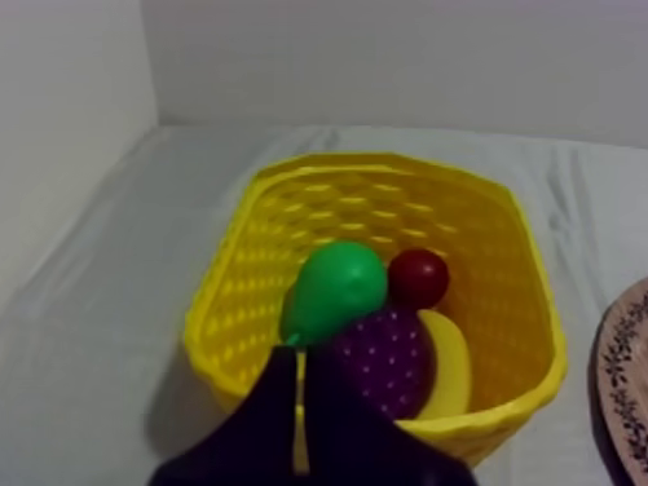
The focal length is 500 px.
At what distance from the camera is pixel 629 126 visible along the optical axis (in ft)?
1.924

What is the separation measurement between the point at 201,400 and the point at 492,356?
0.659 feet

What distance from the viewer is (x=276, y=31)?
62.5cm

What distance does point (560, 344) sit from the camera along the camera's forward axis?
0.743 feet

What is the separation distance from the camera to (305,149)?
627 mm

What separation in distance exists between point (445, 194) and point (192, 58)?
46.8 cm

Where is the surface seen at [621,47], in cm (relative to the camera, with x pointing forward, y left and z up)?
(53.2, -39.2, 25.3)

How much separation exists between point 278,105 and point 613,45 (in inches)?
18.60

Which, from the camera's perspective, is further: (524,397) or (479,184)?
(479,184)

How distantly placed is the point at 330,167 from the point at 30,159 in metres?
0.315

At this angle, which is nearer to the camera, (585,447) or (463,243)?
(585,447)

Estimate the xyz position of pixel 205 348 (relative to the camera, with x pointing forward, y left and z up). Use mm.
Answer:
(254, 62, -56)

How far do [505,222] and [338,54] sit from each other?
0.394 m

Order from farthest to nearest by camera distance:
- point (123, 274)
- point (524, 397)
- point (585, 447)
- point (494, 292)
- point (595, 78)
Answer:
point (595, 78) → point (123, 274) → point (494, 292) → point (585, 447) → point (524, 397)

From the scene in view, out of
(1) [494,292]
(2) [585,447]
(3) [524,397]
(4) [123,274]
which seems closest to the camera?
(3) [524,397]

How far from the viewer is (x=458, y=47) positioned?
0.588 metres

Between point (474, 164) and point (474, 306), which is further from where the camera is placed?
point (474, 164)

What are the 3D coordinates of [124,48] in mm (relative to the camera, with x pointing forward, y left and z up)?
(606, 267, 267)

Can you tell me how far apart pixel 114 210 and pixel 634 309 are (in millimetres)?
546

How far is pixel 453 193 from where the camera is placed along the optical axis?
1.201ft

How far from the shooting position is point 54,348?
37.6cm

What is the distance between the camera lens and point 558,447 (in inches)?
11.03

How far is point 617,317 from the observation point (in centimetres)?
34.5
